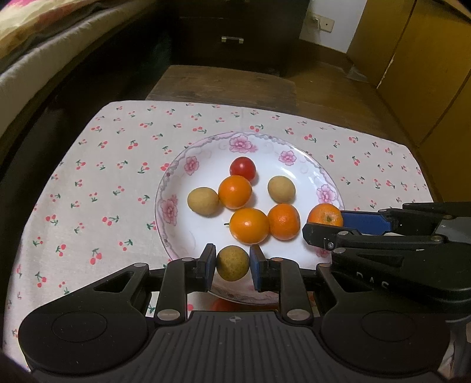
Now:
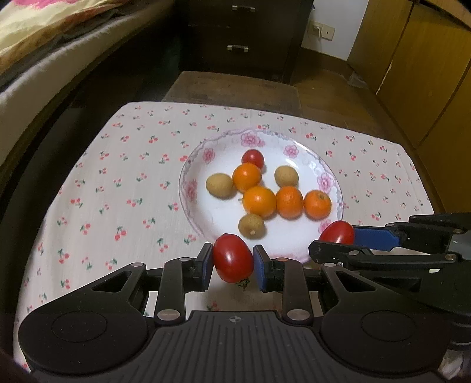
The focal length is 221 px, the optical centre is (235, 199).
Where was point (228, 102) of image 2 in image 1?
[218, 99]
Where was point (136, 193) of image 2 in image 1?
[112, 209]
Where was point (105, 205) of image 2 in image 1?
[80, 223]
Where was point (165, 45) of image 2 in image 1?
[155, 38]
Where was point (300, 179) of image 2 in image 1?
[298, 192]
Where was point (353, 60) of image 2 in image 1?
[353, 53]
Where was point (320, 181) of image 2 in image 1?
[320, 194]
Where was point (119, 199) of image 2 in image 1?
[95, 216]
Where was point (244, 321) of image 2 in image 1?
on the gripper
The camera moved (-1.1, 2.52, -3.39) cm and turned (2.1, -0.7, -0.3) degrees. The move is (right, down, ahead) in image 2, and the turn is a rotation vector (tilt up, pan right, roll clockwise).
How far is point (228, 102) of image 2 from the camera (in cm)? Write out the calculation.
Same point in image 1: (218, 99)
Lens distortion: too large to triangulate
Estimated depth ≈ 38.8 cm
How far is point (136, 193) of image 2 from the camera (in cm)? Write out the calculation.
Same point in image 1: (112, 209)
Lens distortion: too large to triangulate
Estimated depth ≈ 24.6 cm
